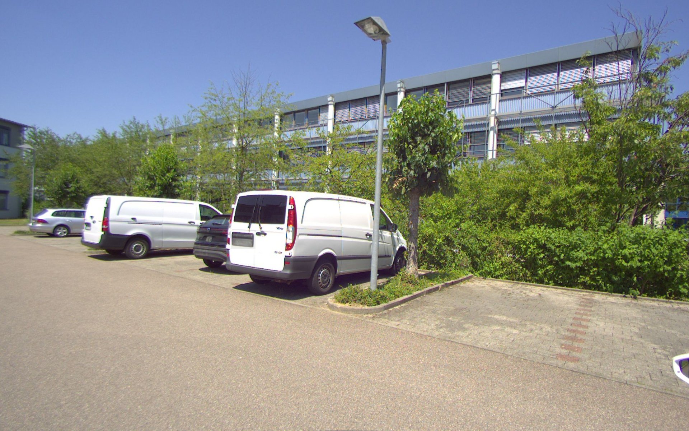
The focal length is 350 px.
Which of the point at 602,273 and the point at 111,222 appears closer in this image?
the point at 602,273

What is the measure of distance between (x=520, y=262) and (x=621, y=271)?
2.02 metres

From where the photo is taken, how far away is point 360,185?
1534 cm

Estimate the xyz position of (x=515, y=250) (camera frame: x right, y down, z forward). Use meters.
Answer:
(4.23, 0.78, 8.90)

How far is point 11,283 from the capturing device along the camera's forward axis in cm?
662

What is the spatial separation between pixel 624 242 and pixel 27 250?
16611 millimetres

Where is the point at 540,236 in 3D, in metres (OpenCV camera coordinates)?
(4.63, 0.43, 8.47)

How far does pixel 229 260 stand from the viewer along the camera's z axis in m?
6.72

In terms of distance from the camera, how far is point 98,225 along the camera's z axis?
1024 centimetres

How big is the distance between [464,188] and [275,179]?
861 inches

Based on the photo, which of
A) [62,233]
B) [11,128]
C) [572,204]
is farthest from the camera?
[11,128]

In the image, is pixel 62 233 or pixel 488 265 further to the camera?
pixel 62 233

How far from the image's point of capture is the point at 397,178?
23.8 feet

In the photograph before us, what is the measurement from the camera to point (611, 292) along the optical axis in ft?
24.3

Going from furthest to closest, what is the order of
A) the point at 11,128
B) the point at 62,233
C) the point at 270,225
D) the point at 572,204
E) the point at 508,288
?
the point at 11,128, the point at 62,233, the point at 572,204, the point at 508,288, the point at 270,225

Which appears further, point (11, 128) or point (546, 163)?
point (11, 128)

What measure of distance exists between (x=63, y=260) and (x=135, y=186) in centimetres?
471

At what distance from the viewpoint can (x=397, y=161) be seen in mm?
7355

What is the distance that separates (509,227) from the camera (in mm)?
9806

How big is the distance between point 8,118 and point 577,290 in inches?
2024

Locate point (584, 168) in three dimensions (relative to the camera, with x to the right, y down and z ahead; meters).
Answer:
(6.13, -1.22, 9.13)

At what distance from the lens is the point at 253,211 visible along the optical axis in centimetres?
641

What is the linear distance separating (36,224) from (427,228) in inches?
762
